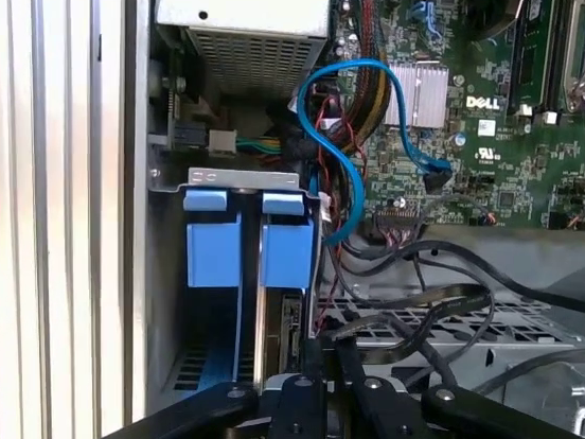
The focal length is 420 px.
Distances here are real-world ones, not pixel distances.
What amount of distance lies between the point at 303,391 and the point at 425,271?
0.827ft

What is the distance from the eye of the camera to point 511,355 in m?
0.247

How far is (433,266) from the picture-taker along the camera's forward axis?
335 millimetres

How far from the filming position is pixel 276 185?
169 mm

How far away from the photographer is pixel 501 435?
0.085 m

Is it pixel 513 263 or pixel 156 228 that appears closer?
pixel 156 228

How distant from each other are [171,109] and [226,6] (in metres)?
0.048

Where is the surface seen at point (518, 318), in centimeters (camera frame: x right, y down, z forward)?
(16.2, 7.1, 29.6)

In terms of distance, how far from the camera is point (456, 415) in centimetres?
9.3

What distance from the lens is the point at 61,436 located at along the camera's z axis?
325 mm

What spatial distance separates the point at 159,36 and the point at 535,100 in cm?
25.3

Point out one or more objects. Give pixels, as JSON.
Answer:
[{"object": "blue disk wire", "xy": [397, 102]}, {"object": "flat black disk wire", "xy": [411, 303]}]

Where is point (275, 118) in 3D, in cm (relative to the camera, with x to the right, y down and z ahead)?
(-1.1, -6.4, 26.9)

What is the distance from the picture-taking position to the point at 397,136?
0.308 metres

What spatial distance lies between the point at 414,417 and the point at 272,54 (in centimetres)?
15.0

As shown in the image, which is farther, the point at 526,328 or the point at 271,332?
the point at 526,328

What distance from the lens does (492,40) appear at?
304 millimetres
